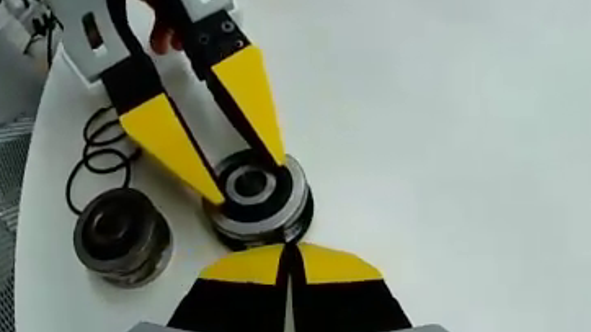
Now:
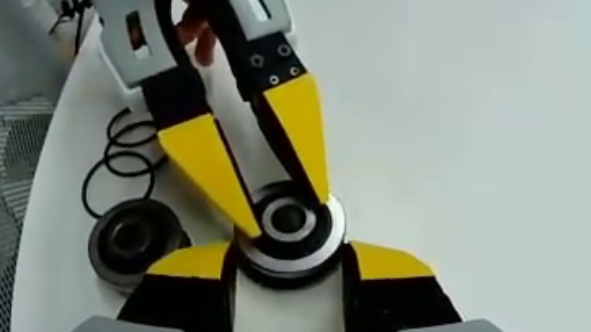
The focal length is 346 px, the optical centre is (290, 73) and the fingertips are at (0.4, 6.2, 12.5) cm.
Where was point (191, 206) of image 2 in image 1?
[165, 189]
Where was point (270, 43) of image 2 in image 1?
[214, 21]
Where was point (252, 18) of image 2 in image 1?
[196, 2]
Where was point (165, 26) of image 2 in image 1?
[118, 22]
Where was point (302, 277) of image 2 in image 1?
[267, 237]
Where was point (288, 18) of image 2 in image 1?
out of view
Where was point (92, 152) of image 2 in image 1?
[71, 155]
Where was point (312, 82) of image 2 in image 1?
[257, 53]
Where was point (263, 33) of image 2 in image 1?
[207, 13]
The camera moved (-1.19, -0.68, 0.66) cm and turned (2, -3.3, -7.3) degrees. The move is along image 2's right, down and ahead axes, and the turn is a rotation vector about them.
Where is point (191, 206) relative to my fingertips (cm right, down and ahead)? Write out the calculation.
Match in image 1: (165, 189)
Lens distortion: too large to triangulate
Depth by eye ≈ 14.5 cm
Right of the camera ≈ -4.5 cm
Down from the camera ≈ 6.1 cm
From the fingertips = (right, down, depth) - fingertips = (-4.5, 6.1, 14.5) - (0.4, 6.2, 12.5) = (-4.9, -0.1, 2.0) cm
Would closing now pinch that exact spot? no
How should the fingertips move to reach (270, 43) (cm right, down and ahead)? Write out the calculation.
Match in image 1: (214, 21)
Lens distortion: small
Without the rotation = (214, 21) rotated by (-2, 3.3, 7.3) degrees = (241, 26)
Parallax in x = 241 - 270 = -29 px
Pixels from centre = 241 - 290 = -49 px
Depth = (focal length × move right - pixels from centre × move ahead) / parallax = (346 × (-1.19) - (-49) × 0.66) / (-29) = (-411.74 - (-32.34)) / (-29) = -379.4 / (-29) = 13.1 cm
Right of the camera = (x - centre x) × depth / focal length = (270 - 290) × 13.1 / 346 = -0.8 cm
Down from the camera = (y - centre y) × depth / focal length = (43 - 73) × 13.1 / 346 = -1.1 cm
From the fingertips = (right, down, depth) - fingertips = (-0.8, -1.1, 13.1) - (0.4, 6.2, 12.5) = (-1.2, -7.3, 0.6) cm
Would closing now pinch that exact spot? no
